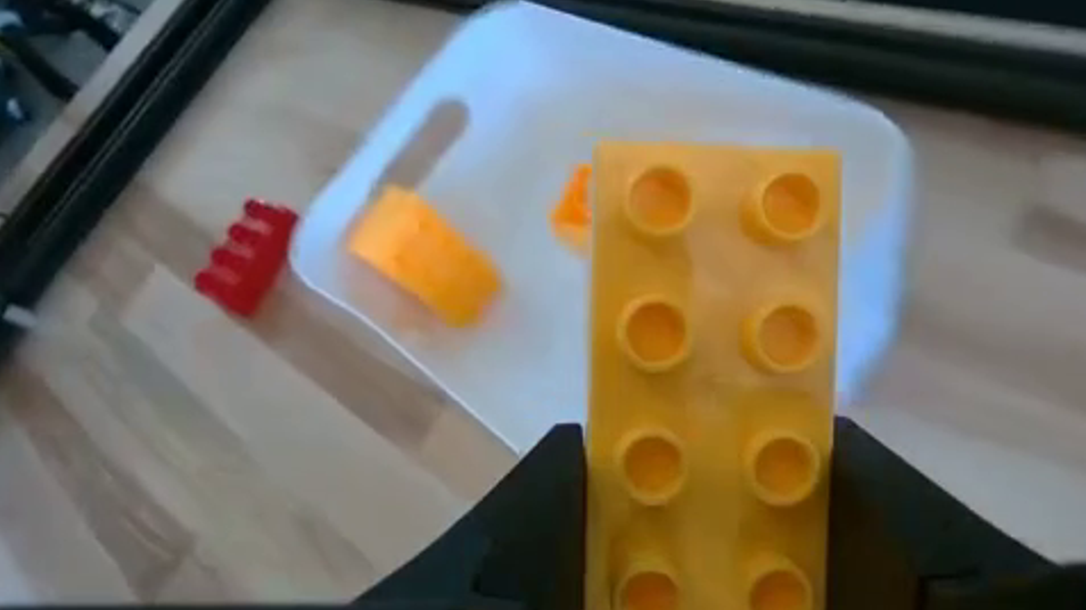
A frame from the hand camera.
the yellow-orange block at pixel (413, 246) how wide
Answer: 3.1cm
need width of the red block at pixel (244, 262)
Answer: 3.4cm
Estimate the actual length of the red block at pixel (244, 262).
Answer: 6.3cm
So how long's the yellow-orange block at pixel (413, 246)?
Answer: 6.5cm
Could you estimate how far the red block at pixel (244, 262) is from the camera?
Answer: 40.1cm
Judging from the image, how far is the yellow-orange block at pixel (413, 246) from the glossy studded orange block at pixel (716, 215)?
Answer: 22.0cm
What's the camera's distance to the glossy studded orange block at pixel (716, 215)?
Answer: 9.0cm
